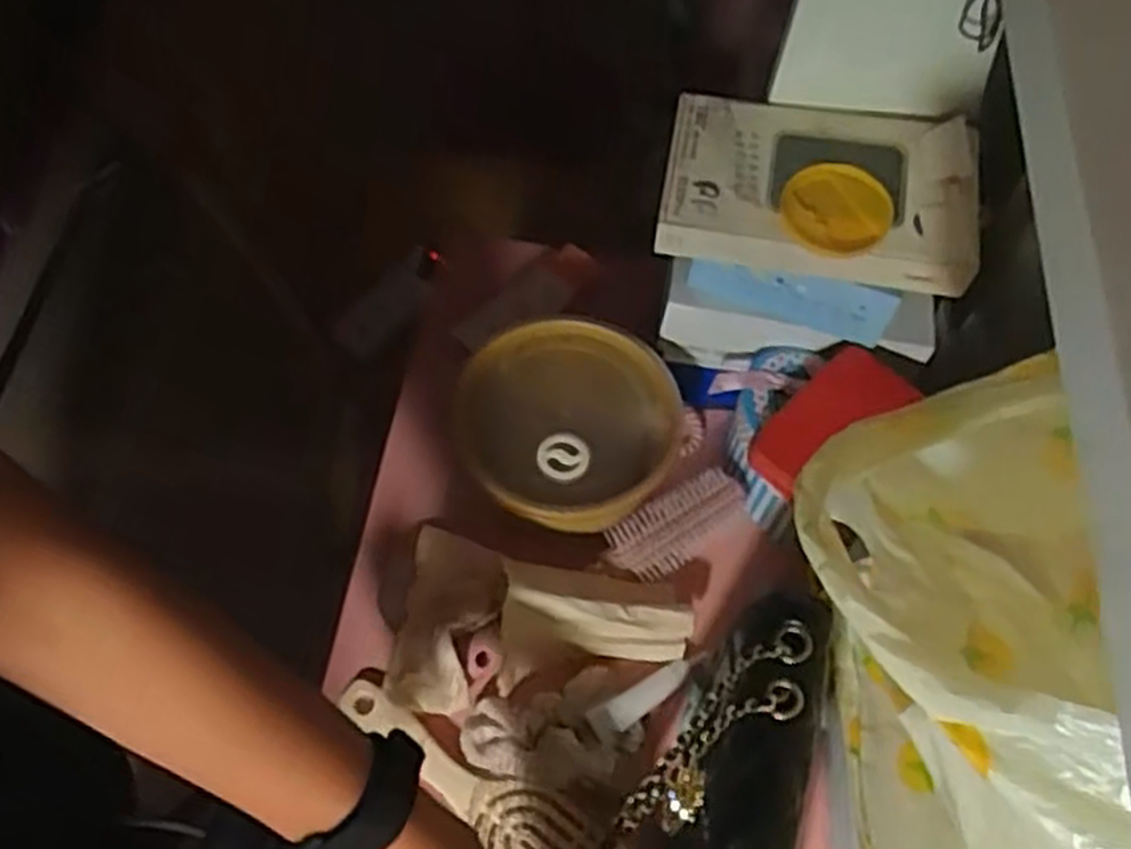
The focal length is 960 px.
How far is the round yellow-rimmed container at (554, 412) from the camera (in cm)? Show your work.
Opposite edges: (450, 425), (685, 425)
Physical span ≈ 16.6 cm
Apparent span = 685 - 450 = 235 px
Depth = focal length · physical span / apparent span = 960 · 16.6 / 235 = 67.8 cm
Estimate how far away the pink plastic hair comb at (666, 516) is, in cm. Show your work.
Opposite edges: (615, 568), (738, 481)
Physical span ≈ 10.5 cm
Apparent span = √((738 - 615)² + (568 - 481)²) = 151 px
Depth = focal length · physical span / apparent span = 960 · 10.5 / 151 = 66.8 cm
